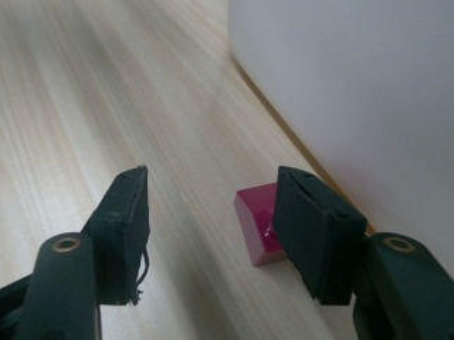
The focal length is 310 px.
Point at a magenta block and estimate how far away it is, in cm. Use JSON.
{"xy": [253, 227], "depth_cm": 12.8}
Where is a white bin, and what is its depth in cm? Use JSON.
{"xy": [382, 92], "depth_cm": 9.8}
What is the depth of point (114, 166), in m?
0.161
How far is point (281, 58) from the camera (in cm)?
13.8
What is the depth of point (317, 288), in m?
0.075
